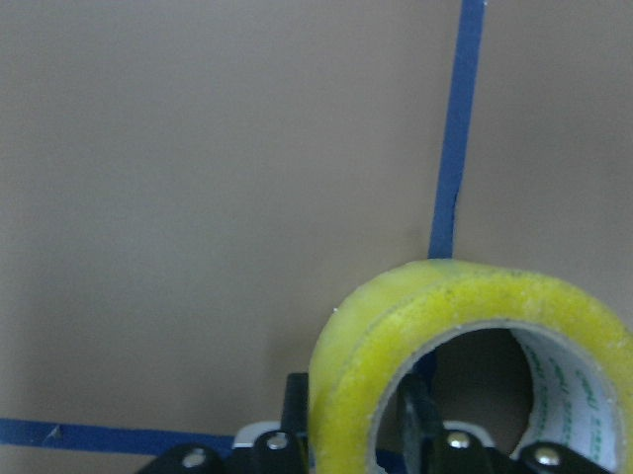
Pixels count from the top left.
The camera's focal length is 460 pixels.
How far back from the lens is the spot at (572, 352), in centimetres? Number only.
14.2
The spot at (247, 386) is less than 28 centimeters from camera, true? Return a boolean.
true
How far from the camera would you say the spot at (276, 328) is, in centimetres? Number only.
18.3
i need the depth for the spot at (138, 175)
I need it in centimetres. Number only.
17.7
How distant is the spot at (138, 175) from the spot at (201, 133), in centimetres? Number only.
2.9
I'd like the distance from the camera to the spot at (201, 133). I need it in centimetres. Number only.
17.9
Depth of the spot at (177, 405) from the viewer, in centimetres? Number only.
18.0
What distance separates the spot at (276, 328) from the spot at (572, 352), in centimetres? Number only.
10.4
